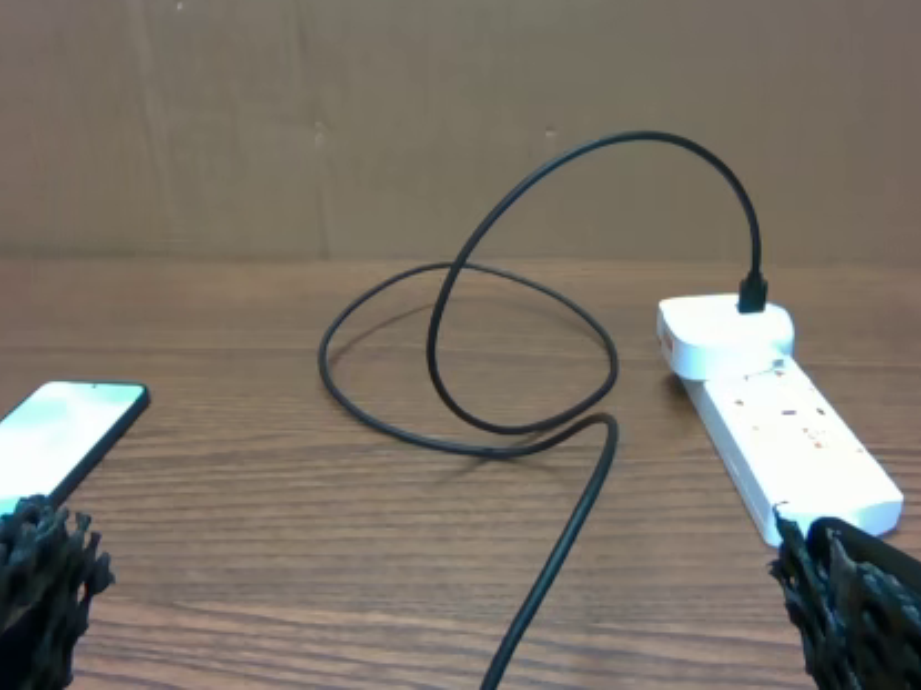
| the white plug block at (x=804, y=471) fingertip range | 30 centimeters |
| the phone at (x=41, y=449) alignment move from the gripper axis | left: 23 centimeters, down: 17 centimeters |
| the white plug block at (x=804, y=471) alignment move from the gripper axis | right: 16 centimeters, down: 15 centimeters |
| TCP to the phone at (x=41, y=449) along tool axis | 25 centimeters |
